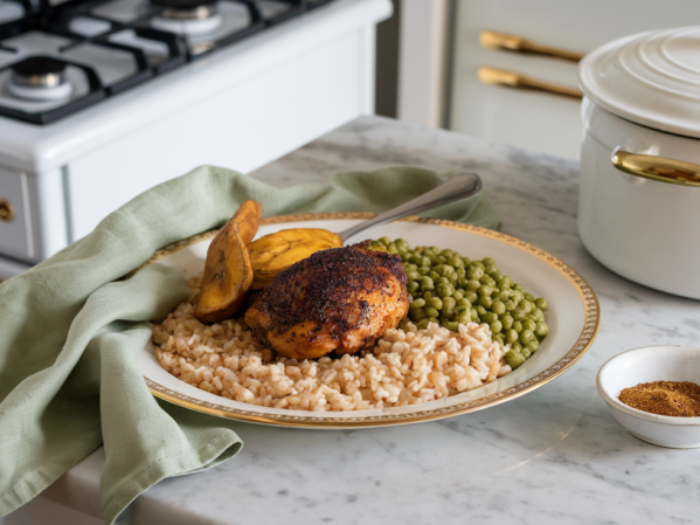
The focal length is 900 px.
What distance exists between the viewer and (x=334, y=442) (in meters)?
0.71

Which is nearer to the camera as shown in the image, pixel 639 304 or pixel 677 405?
pixel 677 405

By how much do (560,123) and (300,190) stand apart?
133cm

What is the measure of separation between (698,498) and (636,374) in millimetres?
122

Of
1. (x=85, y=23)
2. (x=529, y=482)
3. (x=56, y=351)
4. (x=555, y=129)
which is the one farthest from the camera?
(x=555, y=129)

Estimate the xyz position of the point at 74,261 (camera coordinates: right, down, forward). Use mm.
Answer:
(-257, -1, 843)

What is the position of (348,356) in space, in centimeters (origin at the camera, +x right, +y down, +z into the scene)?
(0, 8, 73)

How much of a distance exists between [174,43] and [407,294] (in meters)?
0.91

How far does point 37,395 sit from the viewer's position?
692 mm

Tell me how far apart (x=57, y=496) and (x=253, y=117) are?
44.2 inches

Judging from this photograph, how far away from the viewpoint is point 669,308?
0.91 m

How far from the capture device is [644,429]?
681 millimetres

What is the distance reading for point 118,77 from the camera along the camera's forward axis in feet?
4.91

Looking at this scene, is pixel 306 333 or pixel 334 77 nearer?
pixel 306 333

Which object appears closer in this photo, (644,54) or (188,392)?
(188,392)

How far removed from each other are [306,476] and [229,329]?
176 mm

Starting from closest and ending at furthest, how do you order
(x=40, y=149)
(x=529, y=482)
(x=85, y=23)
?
1. (x=529, y=482)
2. (x=40, y=149)
3. (x=85, y=23)

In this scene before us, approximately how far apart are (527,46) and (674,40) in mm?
1313

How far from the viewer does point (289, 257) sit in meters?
0.83

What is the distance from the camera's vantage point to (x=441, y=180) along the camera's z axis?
1.11m

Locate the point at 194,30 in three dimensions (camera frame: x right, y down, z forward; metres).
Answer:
(-0.29, -0.43, 1.66)

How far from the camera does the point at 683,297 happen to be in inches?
36.4

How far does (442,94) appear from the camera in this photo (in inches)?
94.7
